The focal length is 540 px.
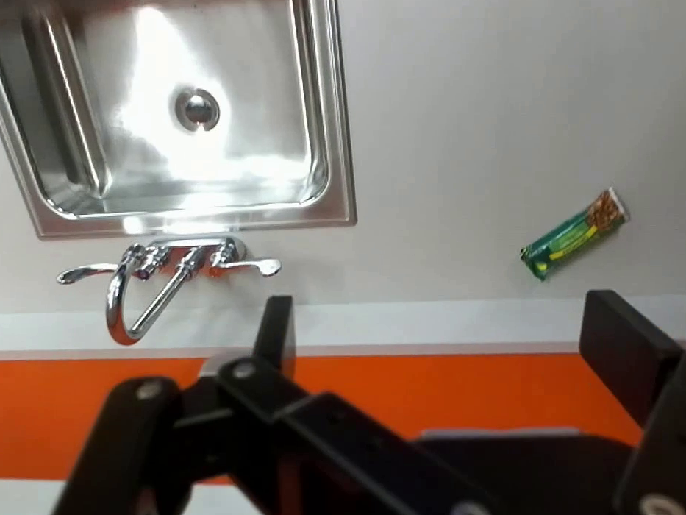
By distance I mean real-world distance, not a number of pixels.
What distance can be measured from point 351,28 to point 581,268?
438mm

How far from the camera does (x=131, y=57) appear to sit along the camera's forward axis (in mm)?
776

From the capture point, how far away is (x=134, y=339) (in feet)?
1.972

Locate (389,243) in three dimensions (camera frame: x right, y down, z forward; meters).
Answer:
(0.064, -0.020, 0.751)

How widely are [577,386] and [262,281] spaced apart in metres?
0.445

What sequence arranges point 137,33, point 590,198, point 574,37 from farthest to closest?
point 137,33 > point 590,198 > point 574,37

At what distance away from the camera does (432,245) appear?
0.746 m

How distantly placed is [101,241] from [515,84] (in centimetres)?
61.4

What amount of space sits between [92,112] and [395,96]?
474mm

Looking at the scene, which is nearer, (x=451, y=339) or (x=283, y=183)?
(x=451, y=339)

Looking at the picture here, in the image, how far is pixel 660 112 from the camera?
0.635 meters

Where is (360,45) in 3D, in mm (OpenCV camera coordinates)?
(21, -253, 637)

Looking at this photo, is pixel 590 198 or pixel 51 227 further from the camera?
pixel 51 227

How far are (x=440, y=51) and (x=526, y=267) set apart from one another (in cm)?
31.3

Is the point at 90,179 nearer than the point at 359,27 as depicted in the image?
No

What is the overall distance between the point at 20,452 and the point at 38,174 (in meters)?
0.380

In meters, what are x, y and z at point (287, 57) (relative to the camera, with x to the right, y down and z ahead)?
(-0.078, -0.280, 0.747)

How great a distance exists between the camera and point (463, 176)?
696mm

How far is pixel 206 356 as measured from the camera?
0.747 meters

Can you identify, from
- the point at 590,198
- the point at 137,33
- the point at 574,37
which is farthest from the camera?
the point at 137,33

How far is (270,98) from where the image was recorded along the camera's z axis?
0.779m

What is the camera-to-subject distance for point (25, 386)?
0.734 m

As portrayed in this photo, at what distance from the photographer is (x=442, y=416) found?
0.636 meters
